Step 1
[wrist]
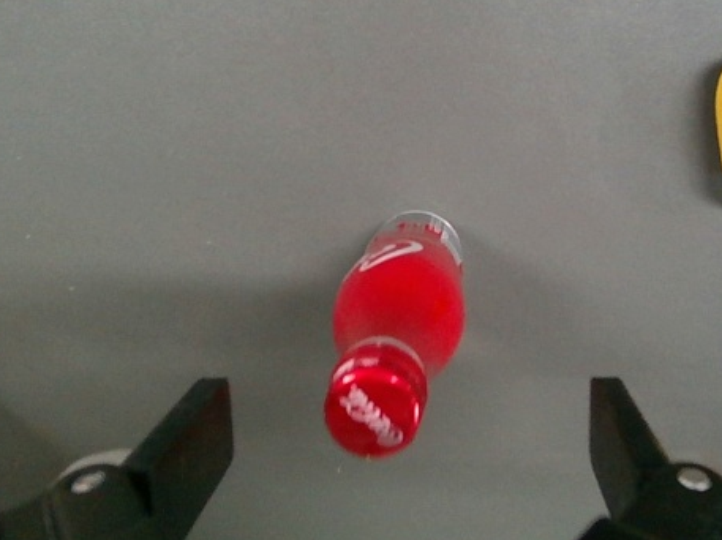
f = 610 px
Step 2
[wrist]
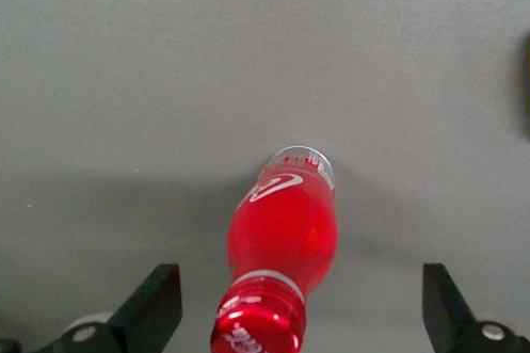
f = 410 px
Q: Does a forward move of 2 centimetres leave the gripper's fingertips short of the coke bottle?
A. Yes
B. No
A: B. No
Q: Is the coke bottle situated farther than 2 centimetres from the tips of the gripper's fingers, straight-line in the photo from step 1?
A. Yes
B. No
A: A. Yes
